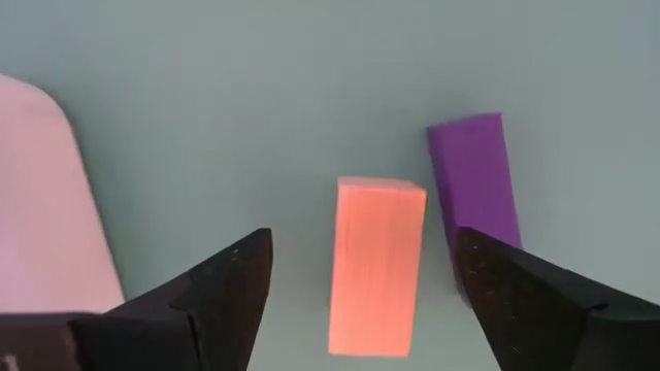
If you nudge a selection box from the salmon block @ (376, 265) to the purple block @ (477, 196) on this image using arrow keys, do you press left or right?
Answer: right
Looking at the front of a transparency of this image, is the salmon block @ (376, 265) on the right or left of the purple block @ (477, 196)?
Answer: left
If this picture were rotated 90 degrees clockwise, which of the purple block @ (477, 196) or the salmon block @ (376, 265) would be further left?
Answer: the salmon block
